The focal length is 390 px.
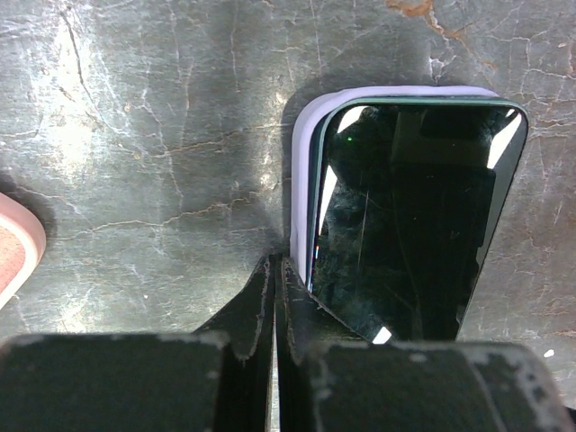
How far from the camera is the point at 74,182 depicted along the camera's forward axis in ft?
0.39

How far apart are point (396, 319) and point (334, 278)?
38 millimetres

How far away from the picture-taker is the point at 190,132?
12.2cm

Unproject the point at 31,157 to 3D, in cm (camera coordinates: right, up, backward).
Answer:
(-7.6, 1.8, -11.3)

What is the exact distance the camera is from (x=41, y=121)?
0.11m

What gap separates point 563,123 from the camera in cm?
15.7

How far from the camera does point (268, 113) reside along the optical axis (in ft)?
0.41

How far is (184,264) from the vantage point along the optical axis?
5.62 inches

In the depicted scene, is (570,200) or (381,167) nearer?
(381,167)

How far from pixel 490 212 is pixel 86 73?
0.14 meters

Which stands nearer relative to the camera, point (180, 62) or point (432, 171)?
point (180, 62)

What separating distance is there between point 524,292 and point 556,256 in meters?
0.02

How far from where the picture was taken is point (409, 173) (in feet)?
0.44

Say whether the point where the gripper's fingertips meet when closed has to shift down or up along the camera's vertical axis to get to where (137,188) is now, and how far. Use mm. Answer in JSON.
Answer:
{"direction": "up", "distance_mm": 28}

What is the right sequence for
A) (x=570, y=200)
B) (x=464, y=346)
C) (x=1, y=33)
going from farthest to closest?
(x=570, y=200), (x=1, y=33), (x=464, y=346)

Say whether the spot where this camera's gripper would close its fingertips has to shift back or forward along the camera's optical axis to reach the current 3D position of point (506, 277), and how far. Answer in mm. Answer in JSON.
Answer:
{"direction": "forward", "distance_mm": 41}

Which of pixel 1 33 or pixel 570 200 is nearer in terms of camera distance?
pixel 1 33

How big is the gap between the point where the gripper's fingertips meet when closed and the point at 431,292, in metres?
0.07

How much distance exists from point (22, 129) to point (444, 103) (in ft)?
0.41

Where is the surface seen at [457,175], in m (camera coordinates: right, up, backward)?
(0.059, 0.014, -0.136)

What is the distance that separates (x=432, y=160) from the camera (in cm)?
13.2

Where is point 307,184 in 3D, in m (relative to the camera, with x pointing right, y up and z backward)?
(0.006, 0.011, -0.132)

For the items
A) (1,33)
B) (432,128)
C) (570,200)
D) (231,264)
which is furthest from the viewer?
(570,200)

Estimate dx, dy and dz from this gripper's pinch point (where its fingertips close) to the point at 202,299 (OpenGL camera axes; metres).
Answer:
(-0.029, -0.014, -0.003)

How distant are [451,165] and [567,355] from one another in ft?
0.61

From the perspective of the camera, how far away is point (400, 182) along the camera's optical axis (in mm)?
135

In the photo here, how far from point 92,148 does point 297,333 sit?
3.35 inches
